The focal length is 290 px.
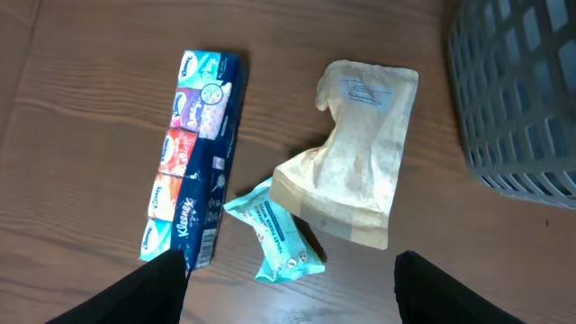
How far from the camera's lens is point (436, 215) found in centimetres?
35.6

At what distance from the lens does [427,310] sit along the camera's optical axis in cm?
7.6

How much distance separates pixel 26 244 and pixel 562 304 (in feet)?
2.327

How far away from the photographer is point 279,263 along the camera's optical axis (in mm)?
328

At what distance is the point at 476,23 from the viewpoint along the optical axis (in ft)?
0.864

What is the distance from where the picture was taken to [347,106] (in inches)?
13.22

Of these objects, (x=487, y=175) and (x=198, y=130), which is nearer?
(x=487, y=175)

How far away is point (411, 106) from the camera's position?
0.377 m

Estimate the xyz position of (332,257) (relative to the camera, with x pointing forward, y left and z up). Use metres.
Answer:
(0.368, -0.054, -0.120)

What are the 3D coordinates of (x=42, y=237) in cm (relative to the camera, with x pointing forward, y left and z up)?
(43.1, 36.9, -11.1)

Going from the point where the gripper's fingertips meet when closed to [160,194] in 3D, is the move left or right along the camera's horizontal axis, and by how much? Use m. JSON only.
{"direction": "left", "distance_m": 0.153}

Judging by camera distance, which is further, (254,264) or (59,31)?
(59,31)

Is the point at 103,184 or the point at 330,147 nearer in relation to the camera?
the point at 330,147

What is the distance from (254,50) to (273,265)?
29.2 cm

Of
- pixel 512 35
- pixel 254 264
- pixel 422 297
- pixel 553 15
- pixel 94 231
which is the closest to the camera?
pixel 422 297

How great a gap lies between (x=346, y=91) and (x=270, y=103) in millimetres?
116

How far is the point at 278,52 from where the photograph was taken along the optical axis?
1.358ft

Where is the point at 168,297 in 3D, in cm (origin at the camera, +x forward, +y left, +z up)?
(8.3, 3.5, -3.9)

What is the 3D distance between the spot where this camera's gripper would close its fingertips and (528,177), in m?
0.218

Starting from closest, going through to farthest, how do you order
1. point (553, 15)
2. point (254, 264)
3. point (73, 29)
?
1. point (553, 15)
2. point (254, 264)
3. point (73, 29)

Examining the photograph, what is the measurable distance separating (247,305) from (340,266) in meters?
0.130

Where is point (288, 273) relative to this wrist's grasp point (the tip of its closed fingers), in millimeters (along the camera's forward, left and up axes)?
(237, 1, -92)

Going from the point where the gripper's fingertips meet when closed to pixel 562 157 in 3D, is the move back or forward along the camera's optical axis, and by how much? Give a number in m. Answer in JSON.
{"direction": "forward", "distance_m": 0.079}

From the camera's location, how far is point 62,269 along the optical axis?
42.0 cm

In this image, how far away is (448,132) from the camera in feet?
1.203

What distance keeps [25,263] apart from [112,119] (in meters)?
0.249

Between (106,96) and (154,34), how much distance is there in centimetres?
12.0
